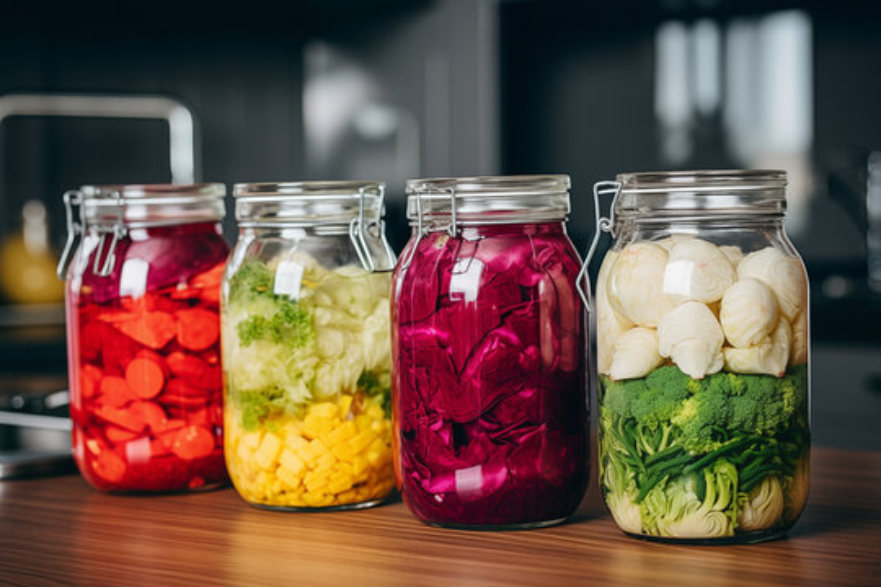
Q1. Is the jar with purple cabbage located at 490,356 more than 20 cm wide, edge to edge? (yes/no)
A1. no

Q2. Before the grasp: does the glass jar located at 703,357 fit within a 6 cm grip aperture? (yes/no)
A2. no

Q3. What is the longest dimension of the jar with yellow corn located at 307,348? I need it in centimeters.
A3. 19.3 cm

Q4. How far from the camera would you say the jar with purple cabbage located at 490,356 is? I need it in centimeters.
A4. 102.9 cm

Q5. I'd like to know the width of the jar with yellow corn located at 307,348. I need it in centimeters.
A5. 10.0 cm

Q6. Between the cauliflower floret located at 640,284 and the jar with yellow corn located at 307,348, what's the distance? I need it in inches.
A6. 8.5 in

